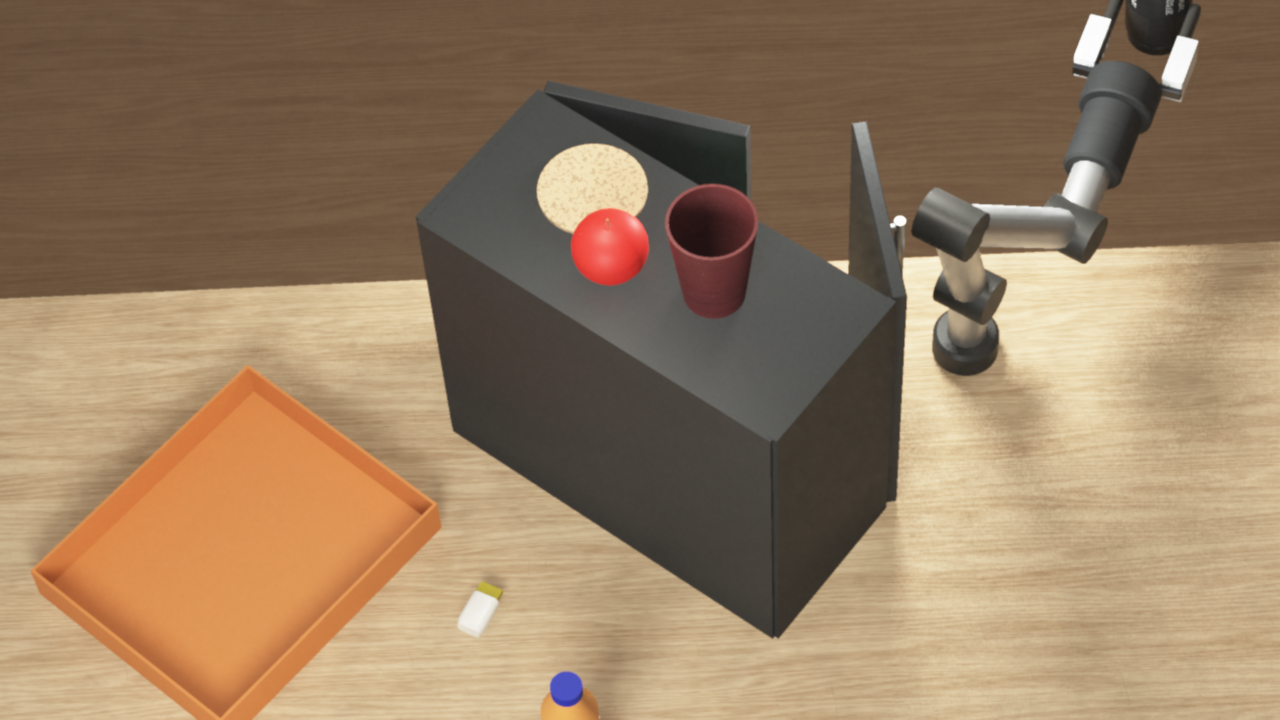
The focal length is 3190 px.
- How much distance separates the camera from the coaster at (x=590, y=184)? Reply in plain English.
- The coaster at (x=590, y=184) lies at roughly 2.96m from the camera.
- I'm checking: the plug at (x=480, y=609) further than 1.6m from the camera?
- yep
- How much distance separates the camera from the tray at (x=237, y=550)? Reply in plain English.
- Judging by eye, the tray at (x=237, y=550) is 3.19m from the camera.
- Estimate the camera's range to the jar at (x=1155, y=24). Reply in plain English.
- The camera is separated from the jar at (x=1155, y=24) by 3.29m.
